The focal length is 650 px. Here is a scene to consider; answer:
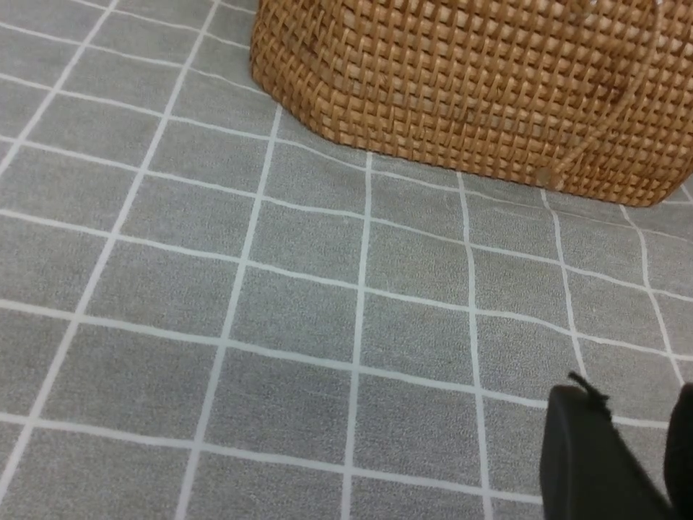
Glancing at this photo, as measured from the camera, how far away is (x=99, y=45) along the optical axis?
1.104 feet

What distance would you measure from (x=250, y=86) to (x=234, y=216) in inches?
3.86

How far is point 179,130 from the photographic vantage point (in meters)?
0.307

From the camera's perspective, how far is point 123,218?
263 mm

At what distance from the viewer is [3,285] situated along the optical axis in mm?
229

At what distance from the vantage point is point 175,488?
19.7 cm

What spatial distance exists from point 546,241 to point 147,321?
0.632 feet

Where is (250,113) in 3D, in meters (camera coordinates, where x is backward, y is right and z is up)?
(-0.330, -0.047, 0.073)

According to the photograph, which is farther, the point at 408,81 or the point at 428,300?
the point at 408,81

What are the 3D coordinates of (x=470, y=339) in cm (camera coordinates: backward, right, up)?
(-26.4, 5.1, -3.2)

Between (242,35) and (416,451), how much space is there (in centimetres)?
26.0

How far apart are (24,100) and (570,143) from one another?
0.255m

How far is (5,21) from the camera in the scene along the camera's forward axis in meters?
0.329

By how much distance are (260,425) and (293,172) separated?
13.2 centimetres

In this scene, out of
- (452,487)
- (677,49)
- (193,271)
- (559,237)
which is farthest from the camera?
(559,237)

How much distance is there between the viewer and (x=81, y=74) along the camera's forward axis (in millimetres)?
317

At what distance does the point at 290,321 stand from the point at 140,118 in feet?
0.422

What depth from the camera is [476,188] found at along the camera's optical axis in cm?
33.5

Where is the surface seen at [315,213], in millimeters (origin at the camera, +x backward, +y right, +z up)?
(-292, -14, 21)

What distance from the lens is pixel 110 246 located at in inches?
9.92

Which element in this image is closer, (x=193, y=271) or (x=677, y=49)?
(x=193, y=271)

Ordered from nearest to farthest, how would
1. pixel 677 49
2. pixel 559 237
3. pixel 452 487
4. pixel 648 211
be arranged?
pixel 452 487, pixel 677 49, pixel 559 237, pixel 648 211
